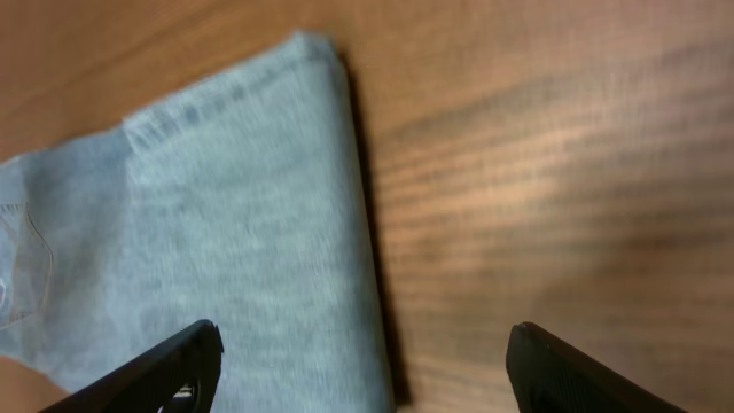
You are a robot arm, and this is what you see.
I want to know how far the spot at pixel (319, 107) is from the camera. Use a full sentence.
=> Looking through the camera, the spot at pixel (319, 107) is about 16.7 centimeters away.
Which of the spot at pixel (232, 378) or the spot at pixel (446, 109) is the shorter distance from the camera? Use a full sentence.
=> Of the spot at pixel (446, 109) and the spot at pixel (232, 378), the one nearer the lens is the spot at pixel (446, 109).
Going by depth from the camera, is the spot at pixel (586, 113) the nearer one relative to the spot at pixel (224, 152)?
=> yes
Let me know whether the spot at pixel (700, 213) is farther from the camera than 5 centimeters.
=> yes
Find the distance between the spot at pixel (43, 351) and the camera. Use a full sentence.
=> The distance from the camera to the spot at pixel (43, 351) is 37.6 centimeters.
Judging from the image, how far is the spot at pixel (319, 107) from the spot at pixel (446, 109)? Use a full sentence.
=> The spot at pixel (319, 107) and the spot at pixel (446, 109) sit about 5.7 centimeters from each other.
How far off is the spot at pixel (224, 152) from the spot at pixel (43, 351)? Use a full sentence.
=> Taking depth into account, the spot at pixel (43, 351) and the spot at pixel (224, 152) are 35.7 centimeters apart.
